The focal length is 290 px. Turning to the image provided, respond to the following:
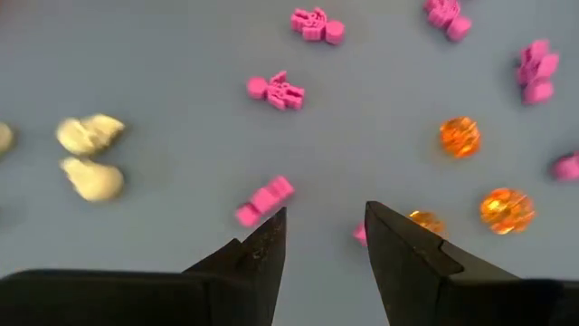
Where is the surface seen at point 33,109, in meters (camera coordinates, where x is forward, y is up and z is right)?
(0.187, 0.037, -0.167)

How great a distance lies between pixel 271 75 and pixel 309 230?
0.326 feet

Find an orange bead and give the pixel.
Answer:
(425, 222)

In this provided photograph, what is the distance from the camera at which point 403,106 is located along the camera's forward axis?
0.18 metres

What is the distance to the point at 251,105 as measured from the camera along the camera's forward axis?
0.18 m

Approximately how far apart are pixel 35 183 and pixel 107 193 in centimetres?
5.4

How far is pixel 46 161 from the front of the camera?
0.585 ft

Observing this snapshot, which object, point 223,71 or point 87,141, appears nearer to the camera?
point 87,141

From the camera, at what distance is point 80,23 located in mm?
201

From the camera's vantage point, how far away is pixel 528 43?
18.9 centimetres

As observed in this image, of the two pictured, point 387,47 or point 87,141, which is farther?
point 387,47

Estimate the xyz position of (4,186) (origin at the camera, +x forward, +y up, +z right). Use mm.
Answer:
(175, -13, -173)

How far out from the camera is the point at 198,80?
0.19m

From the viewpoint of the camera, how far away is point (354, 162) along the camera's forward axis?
0.568ft

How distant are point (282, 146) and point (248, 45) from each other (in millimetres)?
73

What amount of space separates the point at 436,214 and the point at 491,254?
0.04 m

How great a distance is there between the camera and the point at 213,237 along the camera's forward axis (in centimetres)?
16.5

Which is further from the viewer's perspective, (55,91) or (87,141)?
(55,91)

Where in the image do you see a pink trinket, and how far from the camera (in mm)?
(263, 199), 155 mm
